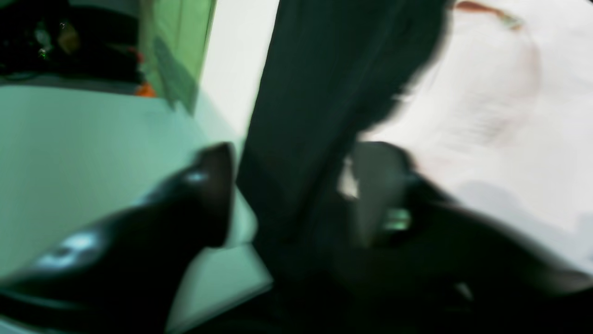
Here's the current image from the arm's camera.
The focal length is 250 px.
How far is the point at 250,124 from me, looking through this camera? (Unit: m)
0.429 meters
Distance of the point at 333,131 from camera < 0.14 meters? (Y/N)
N
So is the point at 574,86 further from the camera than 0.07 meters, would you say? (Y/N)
Y
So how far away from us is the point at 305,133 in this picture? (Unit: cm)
33.0 centimeters
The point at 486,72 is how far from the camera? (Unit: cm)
17.5 centimeters
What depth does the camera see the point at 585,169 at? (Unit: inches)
5.8 inches
